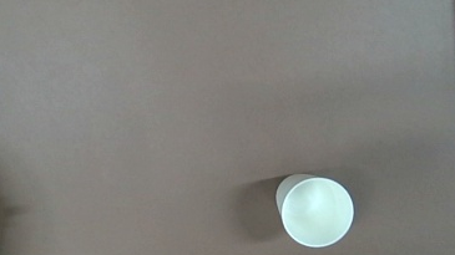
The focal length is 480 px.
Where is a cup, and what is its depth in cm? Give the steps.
Pixel: (317, 208)
Edge pixels: (279, 210), (353, 210)
Span in the image = 353 - 279 = 74 px
Physical span: about 7.9 cm
Depth = focal length * physical span / span in the image = 480 * 7.9 / 74 = 51.2 cm
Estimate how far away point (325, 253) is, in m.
0.61
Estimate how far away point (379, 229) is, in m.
0.60
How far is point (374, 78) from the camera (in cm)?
57.9
